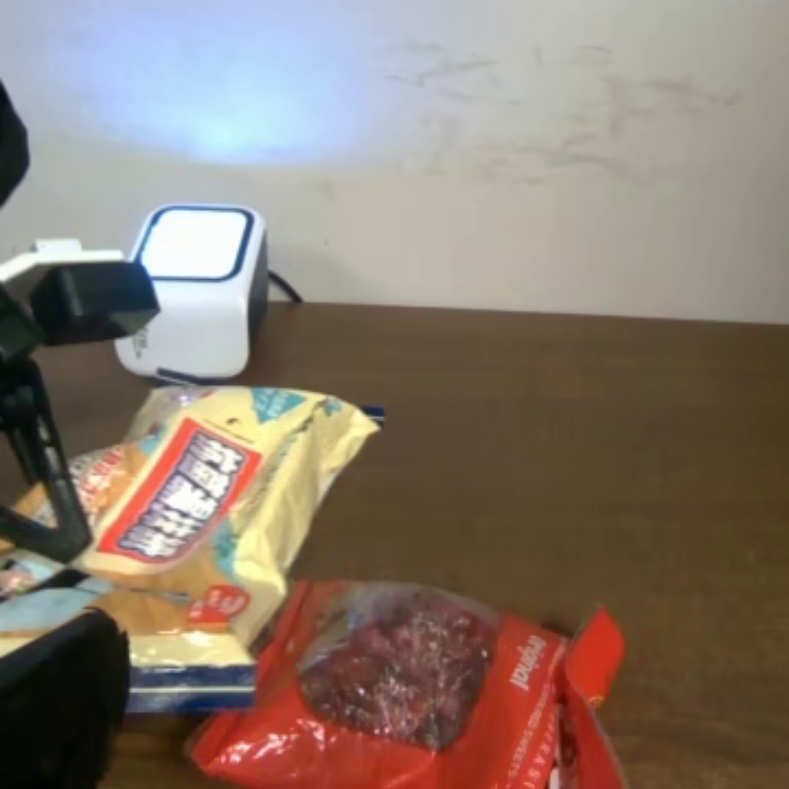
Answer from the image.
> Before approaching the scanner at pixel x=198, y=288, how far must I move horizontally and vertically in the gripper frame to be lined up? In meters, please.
You'd move 0.181m left and 0.063m down.
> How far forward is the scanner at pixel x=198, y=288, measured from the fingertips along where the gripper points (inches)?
15.3in more.
